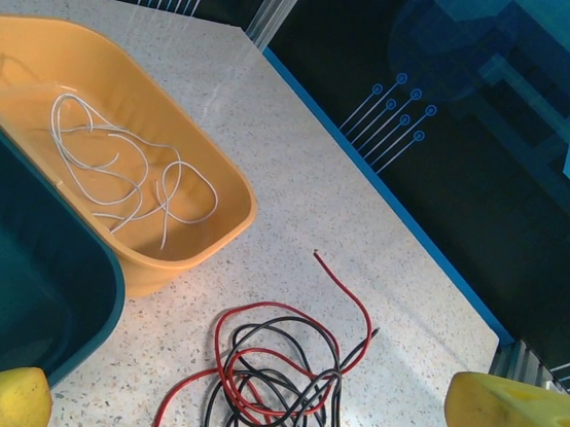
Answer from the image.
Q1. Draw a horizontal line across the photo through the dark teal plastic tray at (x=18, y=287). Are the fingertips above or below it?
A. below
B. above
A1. A. below

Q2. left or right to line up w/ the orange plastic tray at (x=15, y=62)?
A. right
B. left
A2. B. left

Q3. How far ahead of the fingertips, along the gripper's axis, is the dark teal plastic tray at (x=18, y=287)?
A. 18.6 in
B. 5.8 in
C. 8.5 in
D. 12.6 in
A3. B. 5.8 in

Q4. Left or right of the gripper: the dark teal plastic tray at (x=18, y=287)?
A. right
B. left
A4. B. left

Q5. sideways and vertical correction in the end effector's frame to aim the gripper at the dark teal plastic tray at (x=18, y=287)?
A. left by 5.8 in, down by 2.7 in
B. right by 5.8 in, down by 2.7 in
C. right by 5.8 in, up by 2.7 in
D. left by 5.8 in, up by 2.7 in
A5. A. left by 5.8 in, down by 2.7 in

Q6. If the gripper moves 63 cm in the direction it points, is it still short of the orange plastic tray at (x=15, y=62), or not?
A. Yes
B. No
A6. B. No

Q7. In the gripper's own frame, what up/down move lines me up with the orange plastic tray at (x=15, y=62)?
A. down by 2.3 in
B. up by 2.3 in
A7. B. up by 2.3 in

